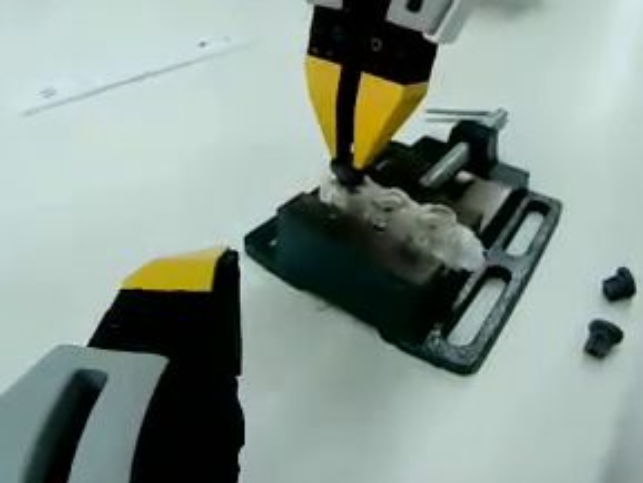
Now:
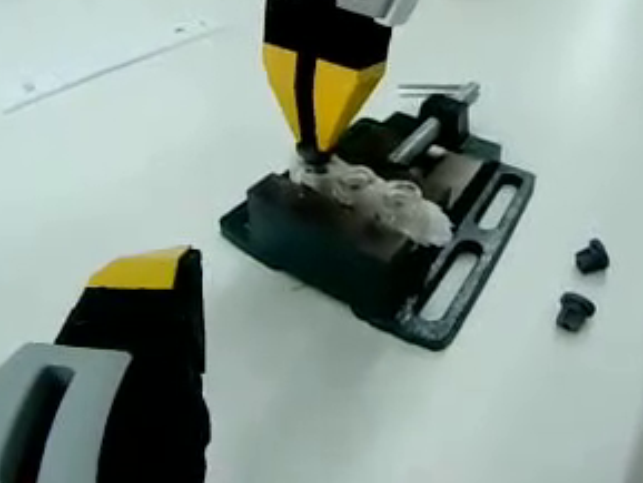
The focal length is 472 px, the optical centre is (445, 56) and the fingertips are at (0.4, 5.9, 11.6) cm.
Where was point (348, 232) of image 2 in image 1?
[380, 254]
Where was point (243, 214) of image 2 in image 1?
[270, 231]
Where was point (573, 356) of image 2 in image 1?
[599, 382]
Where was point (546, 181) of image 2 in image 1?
[571, 209]
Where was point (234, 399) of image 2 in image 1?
[257, 418]
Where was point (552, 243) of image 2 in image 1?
[578, 270]
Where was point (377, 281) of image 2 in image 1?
[407, 304]
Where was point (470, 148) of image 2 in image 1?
[499, 174]
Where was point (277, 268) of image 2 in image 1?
[302, 288]
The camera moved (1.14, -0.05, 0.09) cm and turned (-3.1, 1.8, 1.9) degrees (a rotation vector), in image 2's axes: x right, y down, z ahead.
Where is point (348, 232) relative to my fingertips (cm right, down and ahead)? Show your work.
Same point in image 1: (380, 254)
Lens distortion: too large to triangulate
Depth ~ 19.5 cm
Right of the camera ~ -4.3 cm
Down from the camera ~ 7.8 cm
From the fingertips = (right, down, depth) - fingertips = (-4.3, 7.8, 19.5) - (0.4, 5.9, 11.6) = (-4.7, 1.9, 7.9) cm
Between the fingers? no
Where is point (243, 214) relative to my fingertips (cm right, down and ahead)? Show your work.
Same point in image 1: (270, 231)
Lens distortion: too large to triangulate
Depth ~ 24.2 cm
Right of the camera ~ -11.6 cm
Down from the camera ~ 9.1 cm
From the fingertips = (right, down, depth) - fingertips = (-11.6, 9.1, 24.2) - (0.4, 5.9, 11.6) = (-12.0, 3.2, 12.6) cm
Between the fingers? no
